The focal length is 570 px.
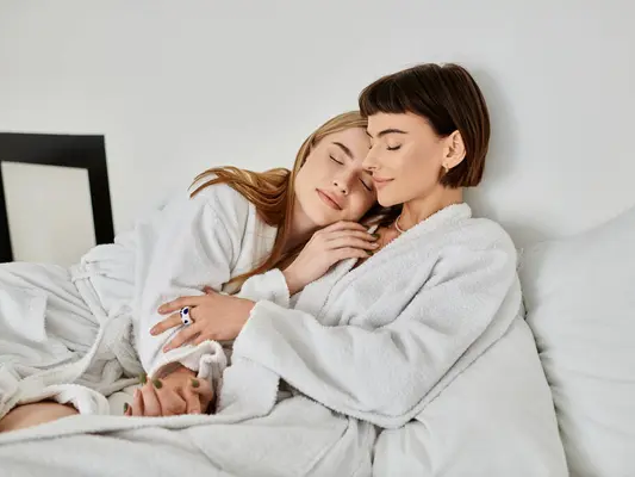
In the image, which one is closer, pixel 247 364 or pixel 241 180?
pixel 247 364

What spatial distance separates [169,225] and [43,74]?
97 centimetres

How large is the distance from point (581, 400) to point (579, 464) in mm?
89

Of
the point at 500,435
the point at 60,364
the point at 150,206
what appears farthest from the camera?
the point at 150,206

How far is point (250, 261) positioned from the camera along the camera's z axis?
1140mm

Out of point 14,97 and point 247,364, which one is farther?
point 14,97

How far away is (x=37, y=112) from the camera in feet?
5.97

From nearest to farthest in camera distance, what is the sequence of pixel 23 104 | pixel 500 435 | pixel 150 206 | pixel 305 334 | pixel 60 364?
pixel 500 435 < pixel 305 334 < pixel 60 364 < pixel 150 206 < pixel 23 104

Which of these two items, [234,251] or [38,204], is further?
[38,204]

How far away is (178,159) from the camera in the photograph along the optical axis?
58.5 inches

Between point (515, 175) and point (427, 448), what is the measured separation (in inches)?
20.2

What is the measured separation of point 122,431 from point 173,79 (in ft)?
3.22

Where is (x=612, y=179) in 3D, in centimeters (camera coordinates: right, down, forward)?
(49, -10, 94)

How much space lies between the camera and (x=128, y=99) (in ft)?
5.19

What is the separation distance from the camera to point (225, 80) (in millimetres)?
1372

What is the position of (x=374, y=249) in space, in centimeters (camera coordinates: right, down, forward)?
(11, 2, 109)

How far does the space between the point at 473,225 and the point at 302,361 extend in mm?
369

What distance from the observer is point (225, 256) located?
1117 millimetres

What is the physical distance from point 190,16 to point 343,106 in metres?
0.50

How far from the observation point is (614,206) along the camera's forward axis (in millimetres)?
947

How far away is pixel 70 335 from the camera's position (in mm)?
1154

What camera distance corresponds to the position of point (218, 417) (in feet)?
2.61

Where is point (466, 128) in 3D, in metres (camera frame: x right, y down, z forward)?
(0.26, -0.19, 0.97)
